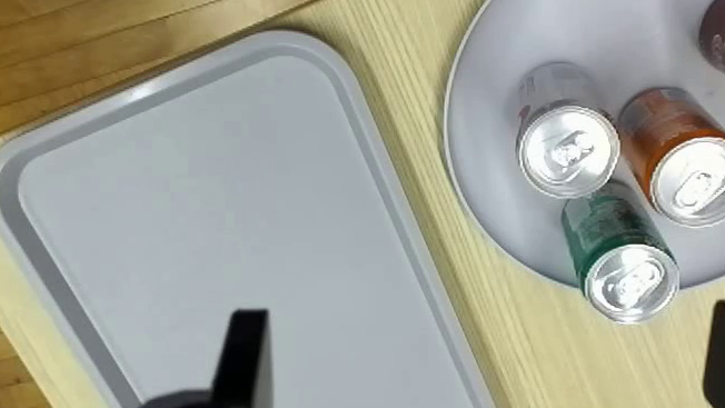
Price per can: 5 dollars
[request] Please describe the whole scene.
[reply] A light gray rectangular tray lies on a pale wood-grain surface, next to a round light gray plate or tray holding several drink cans. The visible cans include a silver-looking one, an orange one and a green one, with part of a dark one at the edge. Dark gripper parts show at the bottom and right of the view, and a browner wooden surface is visible at the upper left.
[request] In this picture, how far from the camera is the spot at pixel (x=351, y=135)? In centimeters, please. Use a full sentence.
[reply] The distance from the camera to the spot at pixel (x=351, y=135) is 57.8 cm.
[request] Range to the gray tray at pixel (x=264, y=266)? In centimeters, please. Use a full sentence.
[reply] The camera sees the gray tray at pixel (x=264, y=266) at a depth of 62.4 cm.
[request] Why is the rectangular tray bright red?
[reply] The rectangular tray isn't red; it is light gray.
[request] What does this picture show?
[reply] It shows an empty gray rectangular tray beside a round plate or tray of drink cans on a pale wood-grain surface.
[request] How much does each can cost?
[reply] Each can costs 5 dollars.
